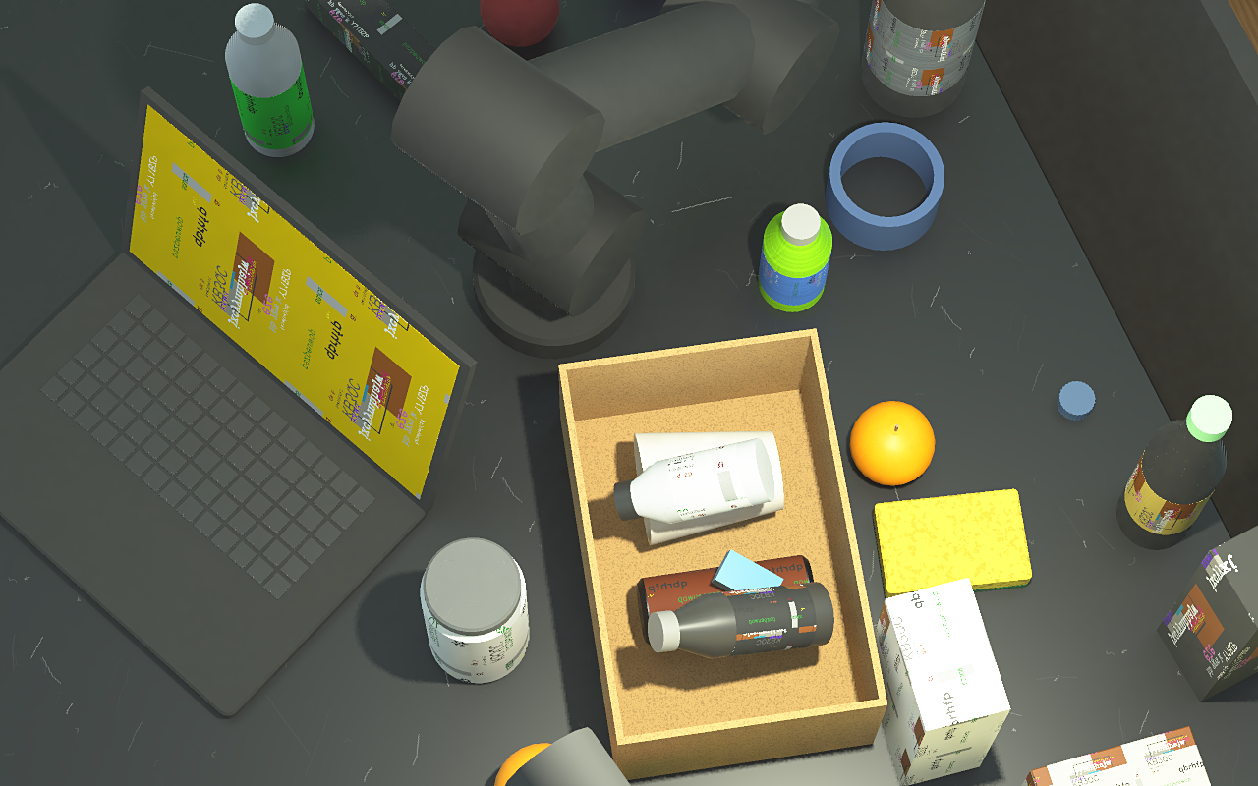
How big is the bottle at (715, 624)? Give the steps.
True size ≈ 14.1 cm
Edges: (648, 633), (832, 611)
Size in pixels = √((832 − 648)² + (633 − 611)²) = 185 px
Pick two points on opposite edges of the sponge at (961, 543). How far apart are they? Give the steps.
True size ≈ 11.7 cm
Edges: (878, 552), (1025, 537)
Size in pixels = √((1025 − 878)² + (552 − 537)²) = 148 px
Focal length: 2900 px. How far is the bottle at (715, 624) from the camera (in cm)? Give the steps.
Distance = focal length × true size / size in pixels = 2900 × 14.1 / 185 = 221.0 cm
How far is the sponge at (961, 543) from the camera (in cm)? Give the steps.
Distance = focal length × true size / size in pixels = 2900 × 11.7 / 148 = 229.3 cm
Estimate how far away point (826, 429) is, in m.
2.208
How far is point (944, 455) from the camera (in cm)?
231.6
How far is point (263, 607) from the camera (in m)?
2.253
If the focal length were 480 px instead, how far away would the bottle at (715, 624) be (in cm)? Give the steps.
Distance = focal length × true size / size in pixels = 480 × 14.1 / 185 = 36.6 cm
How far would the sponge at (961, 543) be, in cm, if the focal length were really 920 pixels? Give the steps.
Distance = focal length × true size / size in pixels = 920 × 11.7 / 148 = 72.7 cm
